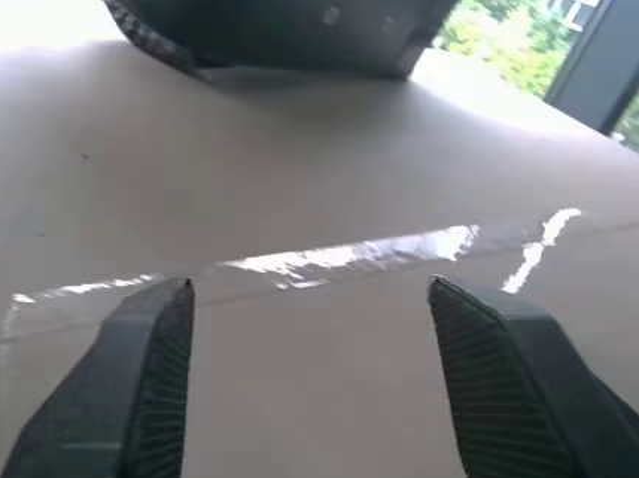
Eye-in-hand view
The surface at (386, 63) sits 52.8 cm from the camera.
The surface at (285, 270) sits 23.5 cm from the camera.
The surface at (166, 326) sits 7.7 cm from the camera.
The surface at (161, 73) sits 37.1 cm from the camera.
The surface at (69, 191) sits 23.0 cm from the camera.
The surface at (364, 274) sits 25.1 cm from the camera.
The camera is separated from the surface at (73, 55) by 35.2 cm.
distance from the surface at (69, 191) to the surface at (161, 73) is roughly 16.6 cm
